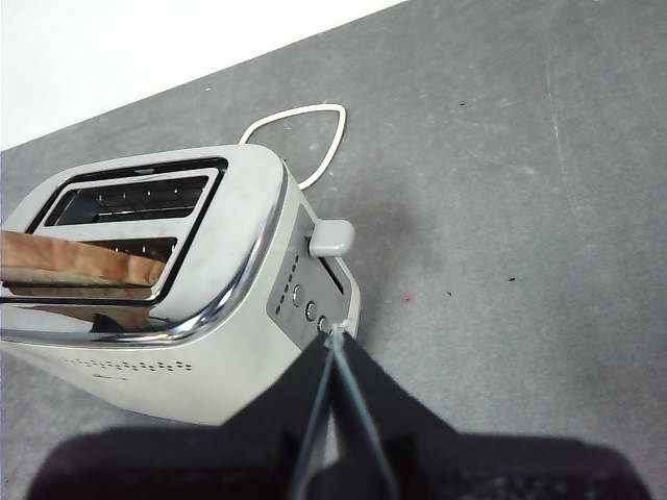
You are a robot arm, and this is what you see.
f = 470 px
what is distance of the button at (311,309) to the camera
Measure in centimetres. Format: JSON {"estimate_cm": 31.6}
Camera distance of the toaster (centimetres)? Format: JSON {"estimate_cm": 26.1}
lateral offset of the button at (311,309) from the gripper fingers (centimetres)? Format: JSON Count left as positive. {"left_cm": 2.0}
